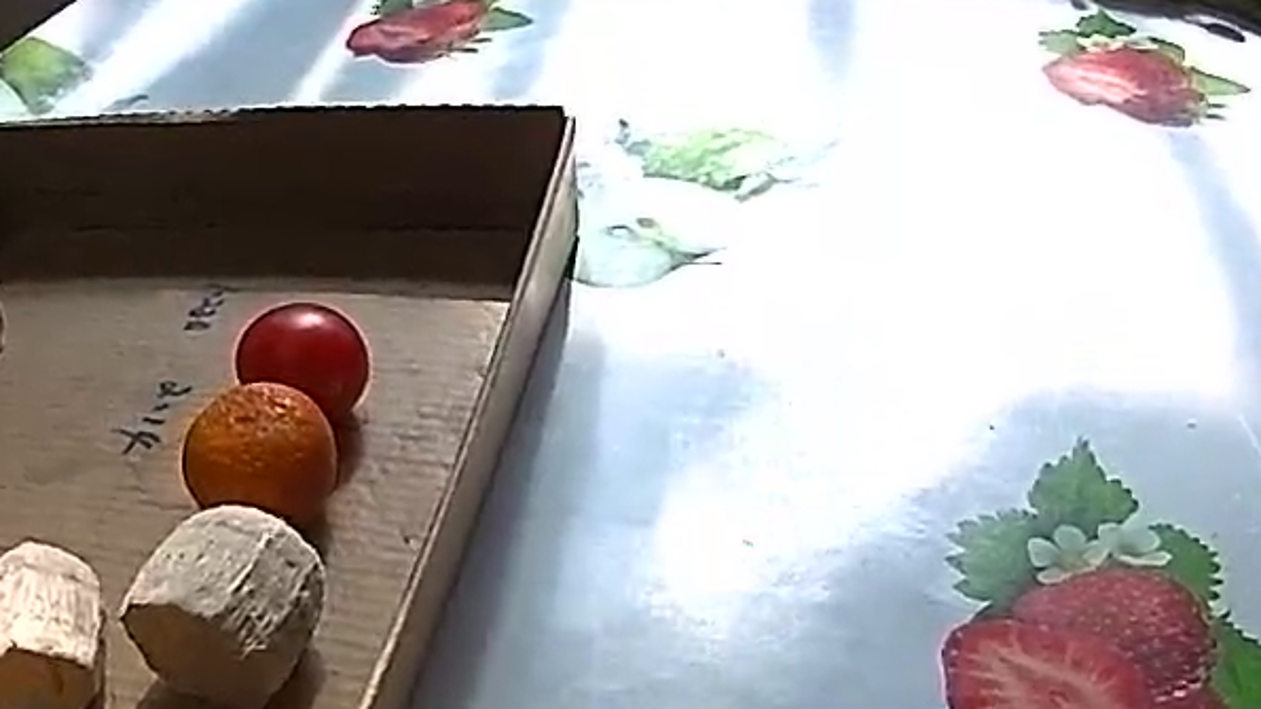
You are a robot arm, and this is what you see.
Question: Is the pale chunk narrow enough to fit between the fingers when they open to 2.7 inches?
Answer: yes

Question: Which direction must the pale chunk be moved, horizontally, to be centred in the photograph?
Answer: right

